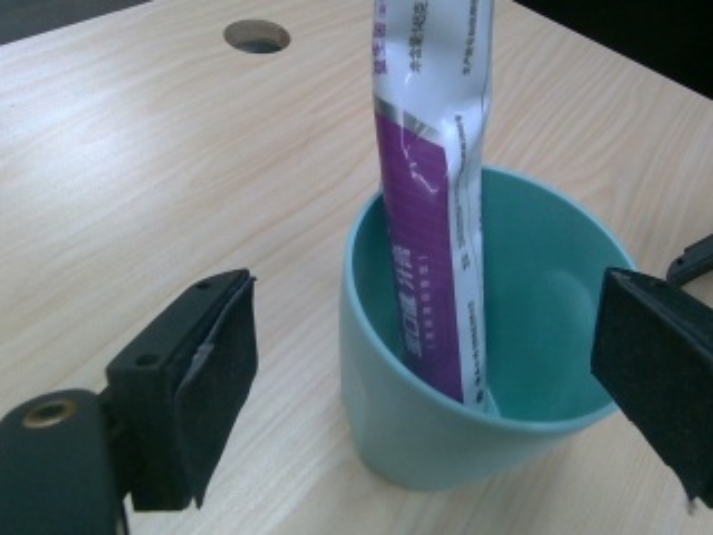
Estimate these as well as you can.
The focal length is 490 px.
Of the purple-and-white sachet at 435,188 and point 702,480, the camera is closer to point 702,480.
Comparing point 495,159 with point 357,317, the object at greater depth is point 495,159.
In this image, point 368,502 is behind point 444,235 by roughly 0.052 m.
The range from the camera to point 328,63 is 0.359 m.
Point 408,36 has a depth from the camera of 0.115 m.
As the crow flies, point 408,36 to the purple-and-white sachet at 435,188 is 0.038 m.
